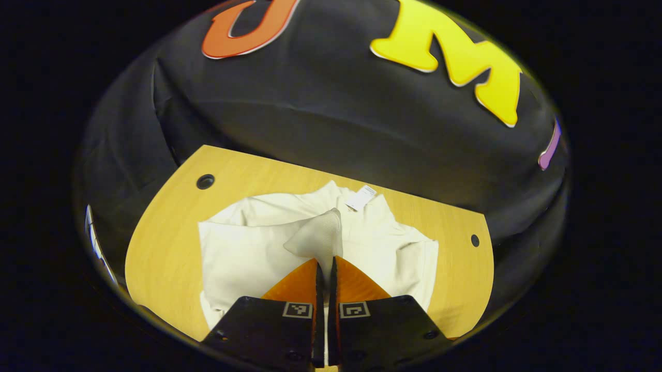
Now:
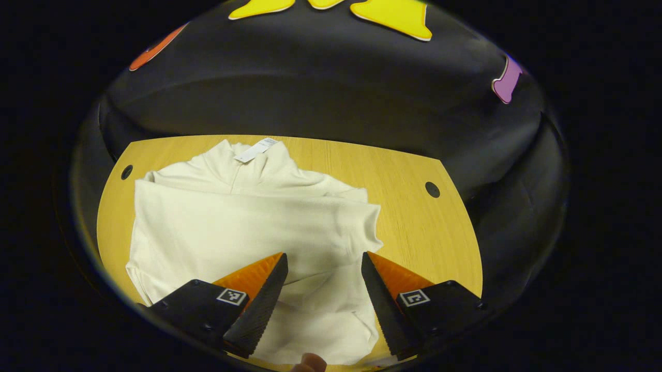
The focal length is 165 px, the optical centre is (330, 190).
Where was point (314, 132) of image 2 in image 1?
[407, 188]
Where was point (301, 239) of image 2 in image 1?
[398, 278]
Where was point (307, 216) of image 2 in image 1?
[401, 261]
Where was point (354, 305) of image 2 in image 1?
hidden
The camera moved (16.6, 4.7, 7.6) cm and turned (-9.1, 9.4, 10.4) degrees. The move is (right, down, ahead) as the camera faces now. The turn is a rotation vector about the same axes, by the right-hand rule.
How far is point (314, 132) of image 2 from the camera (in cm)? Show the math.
Match in image 1: (407, 188)
Lens distortion: too large to triangulate
Depth ≈ 35.4 cm
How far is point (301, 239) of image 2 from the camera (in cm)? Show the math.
Match in image 1: (398, 278)
Lens distortion: too large to triangulate
Depth ≈ 24.7 cm
